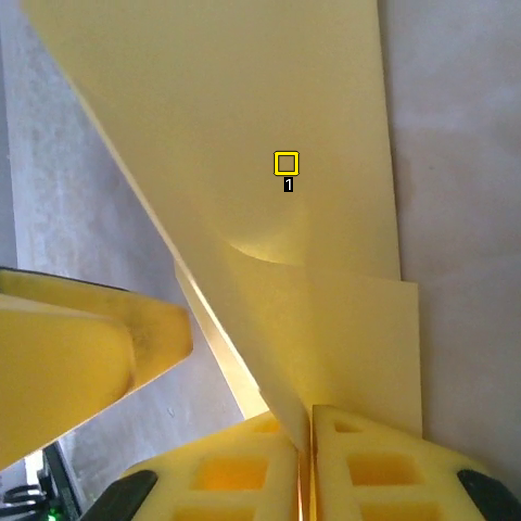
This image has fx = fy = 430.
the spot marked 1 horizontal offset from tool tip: Left by 0.5 cm
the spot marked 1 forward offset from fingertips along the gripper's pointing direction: 2.0 cm
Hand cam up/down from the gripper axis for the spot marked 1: Up
